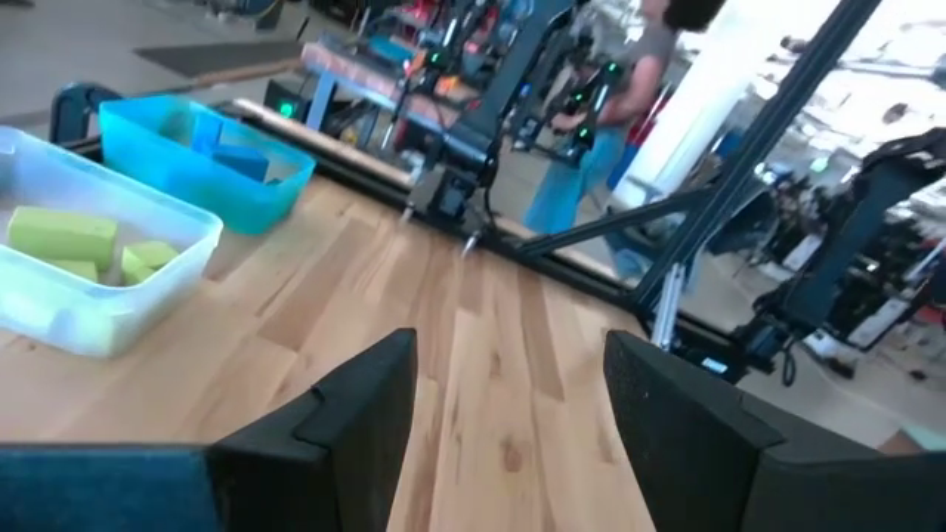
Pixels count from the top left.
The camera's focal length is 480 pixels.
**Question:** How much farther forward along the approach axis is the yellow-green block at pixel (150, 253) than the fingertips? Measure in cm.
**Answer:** Estimated 25.5 cm.

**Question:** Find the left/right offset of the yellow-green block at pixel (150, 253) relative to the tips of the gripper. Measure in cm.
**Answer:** For the yellow-green block at pixel (150, 253): 26.6 cm to the left.

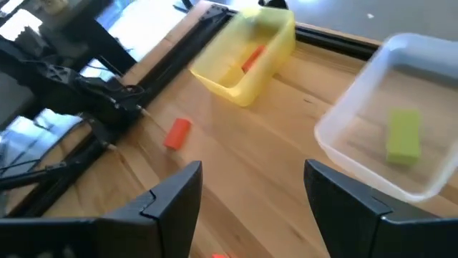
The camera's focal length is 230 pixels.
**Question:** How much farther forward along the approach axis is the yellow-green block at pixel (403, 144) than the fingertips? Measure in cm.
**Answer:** Estimated 15.1 cm.

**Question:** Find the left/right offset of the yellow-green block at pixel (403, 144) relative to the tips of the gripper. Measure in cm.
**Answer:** For the yellow-green block at pixel (403, 144): 19.0 cm to the right.

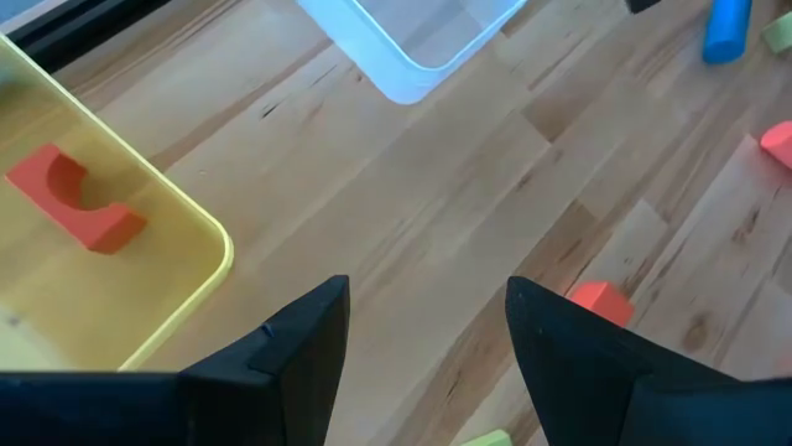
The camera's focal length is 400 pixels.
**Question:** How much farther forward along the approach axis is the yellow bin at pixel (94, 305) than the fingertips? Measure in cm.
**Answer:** Estimated 11.5 cm.

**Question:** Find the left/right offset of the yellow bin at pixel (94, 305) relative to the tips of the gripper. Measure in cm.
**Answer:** For the yellow bin at pixel (94, 305): 19.7 cm to the left.

